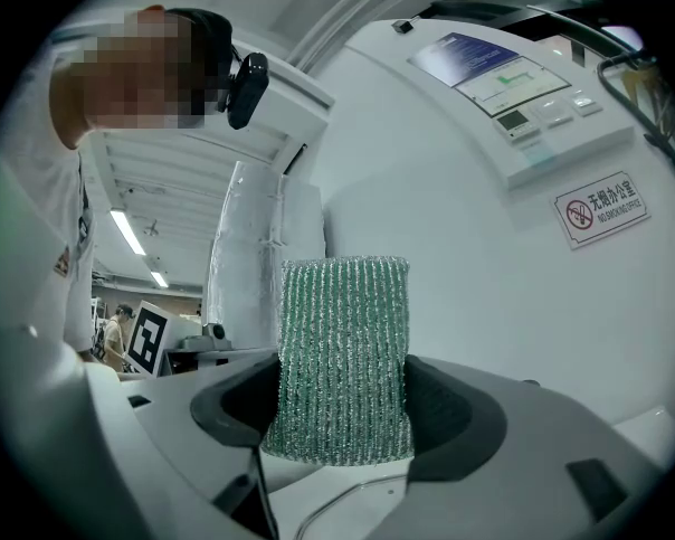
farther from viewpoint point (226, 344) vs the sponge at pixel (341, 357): point (226, 344)
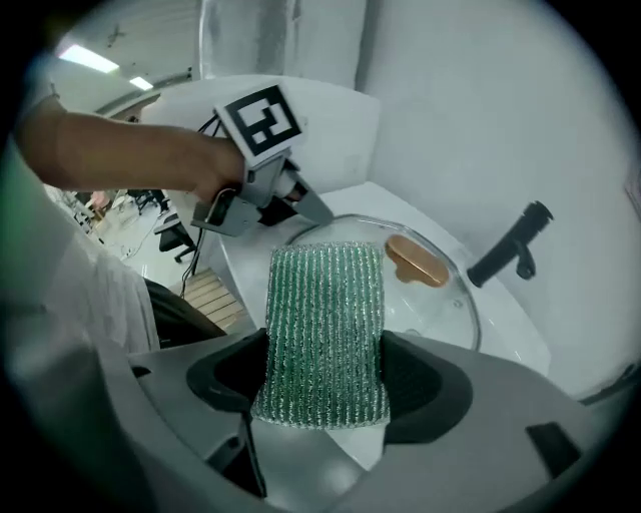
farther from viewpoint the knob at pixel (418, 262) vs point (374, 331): the knob at pixel (418, 262)
